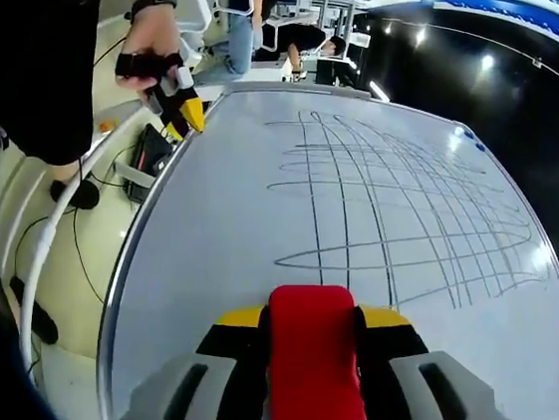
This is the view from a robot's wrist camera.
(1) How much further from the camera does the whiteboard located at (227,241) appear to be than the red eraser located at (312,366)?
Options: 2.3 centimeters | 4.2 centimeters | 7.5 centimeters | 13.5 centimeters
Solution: 7.5 centimeters
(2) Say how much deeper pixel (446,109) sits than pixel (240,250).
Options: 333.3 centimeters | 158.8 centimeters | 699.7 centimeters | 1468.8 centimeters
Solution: 158.8 centimeters
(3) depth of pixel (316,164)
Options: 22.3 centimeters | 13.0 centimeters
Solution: 22.3 centimeters
